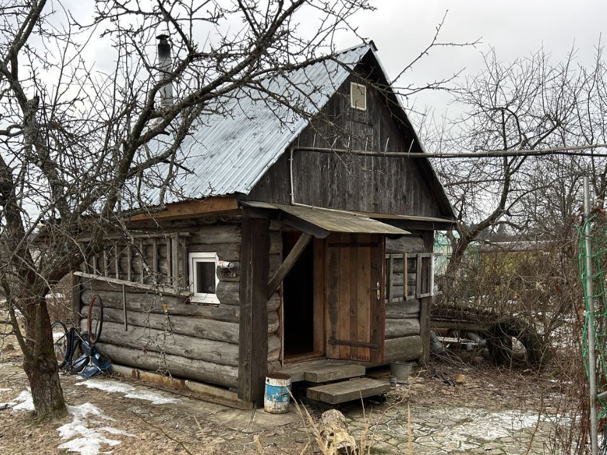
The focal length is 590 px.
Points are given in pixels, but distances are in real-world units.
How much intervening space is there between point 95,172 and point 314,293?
14.5ft

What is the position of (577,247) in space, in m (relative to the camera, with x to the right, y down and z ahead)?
(2.24, 0.16, 4.80)

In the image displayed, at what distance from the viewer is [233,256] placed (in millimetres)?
7680

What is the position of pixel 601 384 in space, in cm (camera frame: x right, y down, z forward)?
(220, 116, 433)

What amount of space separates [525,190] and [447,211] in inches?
132

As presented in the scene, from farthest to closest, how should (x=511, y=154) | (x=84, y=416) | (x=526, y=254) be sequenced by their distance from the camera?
1. (x=526, y=254)
2. (x=84, y=416)
3. (x=511, y=154)

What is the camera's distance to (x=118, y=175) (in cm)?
598

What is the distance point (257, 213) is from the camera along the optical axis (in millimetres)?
7448

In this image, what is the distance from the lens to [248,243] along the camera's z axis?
7.53 meters

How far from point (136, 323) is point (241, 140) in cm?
344

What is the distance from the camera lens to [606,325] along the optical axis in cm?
424

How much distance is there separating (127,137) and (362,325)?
14.5ft

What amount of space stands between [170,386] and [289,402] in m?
2.21

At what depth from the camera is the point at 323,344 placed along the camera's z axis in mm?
9217

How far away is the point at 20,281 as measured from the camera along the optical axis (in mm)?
5932

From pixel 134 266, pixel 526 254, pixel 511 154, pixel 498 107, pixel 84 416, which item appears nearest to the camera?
pixel 511 154

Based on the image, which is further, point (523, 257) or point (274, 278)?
point (523, 257)

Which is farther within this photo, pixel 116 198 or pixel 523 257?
pixel 523 257

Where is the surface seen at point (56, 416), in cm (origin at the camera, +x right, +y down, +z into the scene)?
(-292, 223, 694)

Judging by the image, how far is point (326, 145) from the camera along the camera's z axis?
865cm

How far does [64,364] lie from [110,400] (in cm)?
249

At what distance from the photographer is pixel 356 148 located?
9.16 m

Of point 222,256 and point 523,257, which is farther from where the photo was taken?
point 523,257
